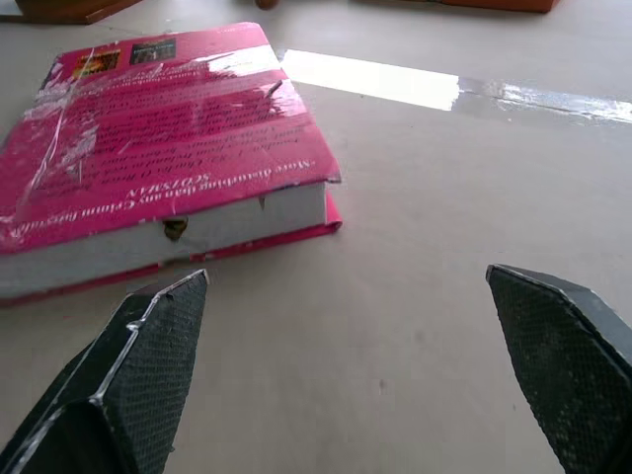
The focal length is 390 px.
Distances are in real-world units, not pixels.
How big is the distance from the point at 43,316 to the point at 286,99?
0.154 m

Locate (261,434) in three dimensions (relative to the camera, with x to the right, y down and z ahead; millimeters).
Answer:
(-15, 59, 116)

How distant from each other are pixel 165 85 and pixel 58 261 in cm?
13.0

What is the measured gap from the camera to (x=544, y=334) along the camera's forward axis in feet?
0.253

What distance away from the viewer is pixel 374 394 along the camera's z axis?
0.122 meters

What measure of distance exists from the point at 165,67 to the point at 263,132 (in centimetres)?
11.1

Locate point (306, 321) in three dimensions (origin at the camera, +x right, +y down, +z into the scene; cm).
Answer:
(-0.2, 3.1, 14.4)

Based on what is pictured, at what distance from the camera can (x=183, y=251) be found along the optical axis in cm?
16.7

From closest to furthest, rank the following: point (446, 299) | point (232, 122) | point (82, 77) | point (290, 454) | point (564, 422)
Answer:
point (564, 422), point (290, 454), point (446, 299), point (232, 122), point (82, 77)

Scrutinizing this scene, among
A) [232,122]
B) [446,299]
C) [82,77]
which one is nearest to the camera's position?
[446,299]

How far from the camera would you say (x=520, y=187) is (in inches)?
7.50

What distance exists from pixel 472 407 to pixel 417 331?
0.097 ft

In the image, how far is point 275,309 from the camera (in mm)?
148

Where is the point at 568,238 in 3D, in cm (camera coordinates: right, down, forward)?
(10.9, 0.0, 16.4)

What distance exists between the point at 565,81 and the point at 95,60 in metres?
0.330

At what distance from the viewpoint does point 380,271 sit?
15.9 centimetres

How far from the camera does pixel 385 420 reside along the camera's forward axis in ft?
0.383

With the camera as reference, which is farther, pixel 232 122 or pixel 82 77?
pixel 82 77

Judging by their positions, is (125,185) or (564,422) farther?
(125,185)

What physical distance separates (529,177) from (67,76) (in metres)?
0.290

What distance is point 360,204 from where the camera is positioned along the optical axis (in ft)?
0.622

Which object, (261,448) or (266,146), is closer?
(261,448)

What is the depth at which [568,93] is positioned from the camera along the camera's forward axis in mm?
255
